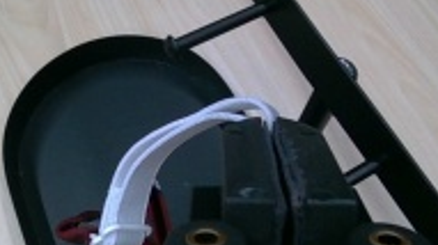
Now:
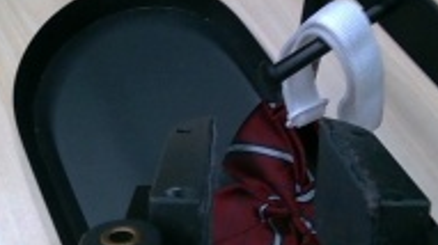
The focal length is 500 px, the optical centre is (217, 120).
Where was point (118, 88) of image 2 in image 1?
[104, 138]
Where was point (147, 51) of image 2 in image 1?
[136, 104]
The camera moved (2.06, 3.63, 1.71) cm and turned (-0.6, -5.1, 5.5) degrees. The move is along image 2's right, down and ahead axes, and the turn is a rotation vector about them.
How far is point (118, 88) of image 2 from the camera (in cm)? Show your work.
Same point in image 1: (104, 138)
Lens distortion: small
Corrected for the turn = (104, 138) rotated by (0.6, 5.1, -5.5) degrees = (152, 141)
Parallax in y = 141 - 88 = 53 px
Pixels from centre = 141 - 120 = 21 px
Depth = (focal length * move down - pixels from centre * move ahead) / parallax = (500 * 3.63 - 21 * 1.71) / 53 = (1815 - 35.91) / 53 = 1779.09 / 53 = 33.6 cm
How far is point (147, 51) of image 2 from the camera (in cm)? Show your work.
Same point in image 1: (136, 104)
Lens distortion: small
Corrected for the turn = (136, 104) rotated by (0.6, 5.1, -5.5) degrees = (180, 105)
Parallax in y = 105 - 51 = 54 px
Pixels from centre = 105 - 120 = -15 px
Depth = (focal length * move down - pixels from centre * move ahead) / parallax = (500 * 3.63 - (-15) * 1.71) / 54 = (1815 - (-25.65)) / 54 = 1840.65 / 54 = 34.1 cm
